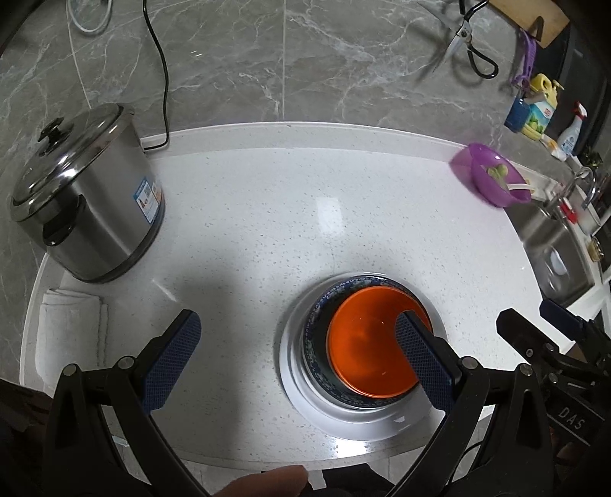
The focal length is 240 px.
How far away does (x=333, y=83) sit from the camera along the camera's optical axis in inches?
14.23

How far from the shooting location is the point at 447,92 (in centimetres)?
34.7

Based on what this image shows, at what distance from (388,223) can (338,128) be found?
0.232 metres

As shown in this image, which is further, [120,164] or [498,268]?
[498,268]

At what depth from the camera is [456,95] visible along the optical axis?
0.350 metres

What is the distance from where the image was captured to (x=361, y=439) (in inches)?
7.99

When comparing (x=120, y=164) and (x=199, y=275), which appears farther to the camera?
(x=199, y=275)

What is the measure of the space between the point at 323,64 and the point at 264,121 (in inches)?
6.68

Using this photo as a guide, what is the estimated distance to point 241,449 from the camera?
20.0cm

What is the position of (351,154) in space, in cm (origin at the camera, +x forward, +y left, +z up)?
(48.1, -11.6, 21.3)

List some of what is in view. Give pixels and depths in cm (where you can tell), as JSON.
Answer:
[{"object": "steel sink", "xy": [553, 252]}, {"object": "lid", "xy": [71, 153]}, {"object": "dark blue patterned bowl", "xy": [343, 287], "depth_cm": 24.1}, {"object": "purple bowl", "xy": [492, 176], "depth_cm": 37.9}, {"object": "white plate", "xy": [301, 398], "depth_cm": 22.8}, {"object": "folded white cloth", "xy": [72, 328]}]

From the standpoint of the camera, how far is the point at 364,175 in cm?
44.4

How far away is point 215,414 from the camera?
0.730ft

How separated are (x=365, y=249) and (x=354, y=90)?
31.1 centimetres

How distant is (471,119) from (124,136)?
696 mm

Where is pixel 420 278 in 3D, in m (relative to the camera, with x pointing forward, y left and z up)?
(0.331, -0.188, -0.044)

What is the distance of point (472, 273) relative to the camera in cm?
34.2

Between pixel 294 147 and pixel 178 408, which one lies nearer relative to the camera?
pixel 178 408
